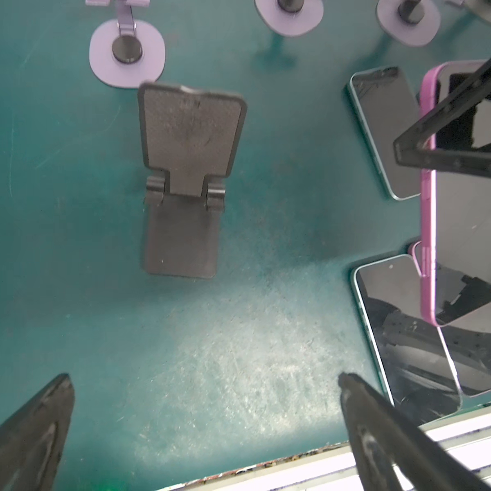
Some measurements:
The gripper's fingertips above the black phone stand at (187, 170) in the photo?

no

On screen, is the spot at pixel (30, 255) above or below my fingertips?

above

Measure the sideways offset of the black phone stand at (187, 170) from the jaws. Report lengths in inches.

0.5 in left

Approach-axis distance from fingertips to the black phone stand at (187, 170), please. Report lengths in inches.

~6.1 in

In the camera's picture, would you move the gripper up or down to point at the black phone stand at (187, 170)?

up

